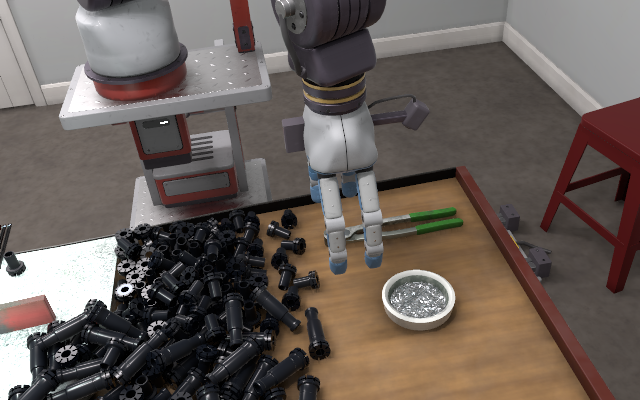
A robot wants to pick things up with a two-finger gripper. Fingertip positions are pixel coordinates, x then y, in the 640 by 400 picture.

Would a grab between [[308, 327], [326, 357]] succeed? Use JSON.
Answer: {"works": false, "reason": "finger_hits_object"}

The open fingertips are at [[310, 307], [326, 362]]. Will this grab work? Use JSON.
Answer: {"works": true}

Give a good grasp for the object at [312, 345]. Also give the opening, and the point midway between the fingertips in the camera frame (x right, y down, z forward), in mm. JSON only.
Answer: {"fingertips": [[291, 347], [342, 334]], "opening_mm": 62, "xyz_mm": [-3, 167, 725]}

